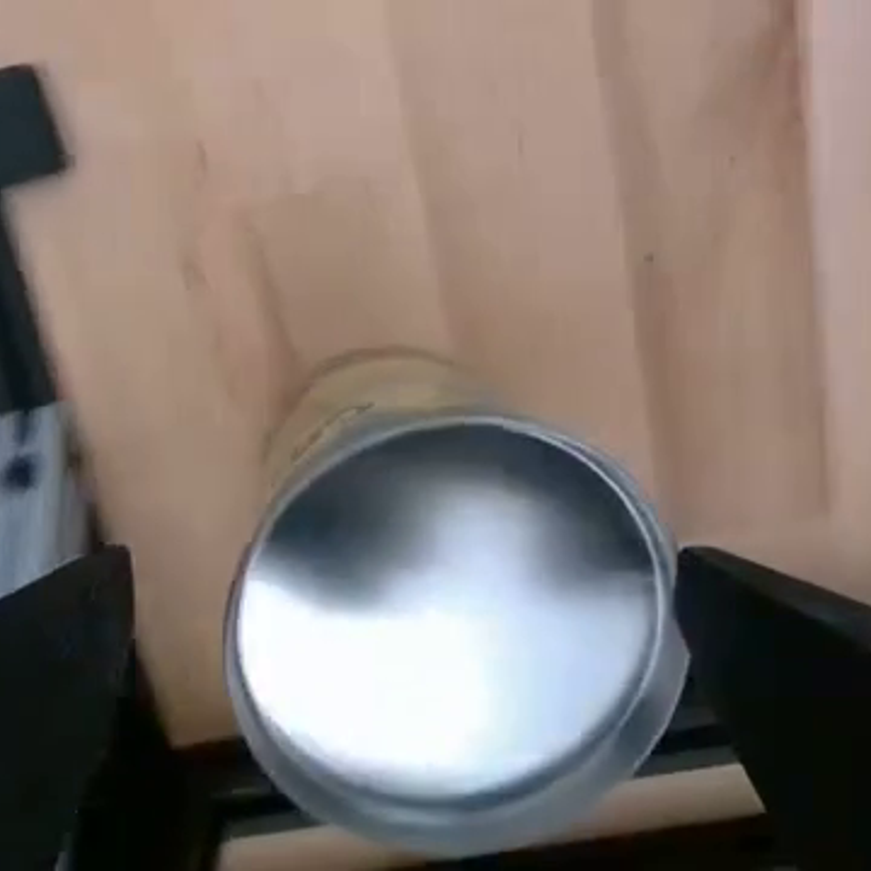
Please report the distance between the lens and the silver-topped can. In inches, please. Leave out the unit.
5
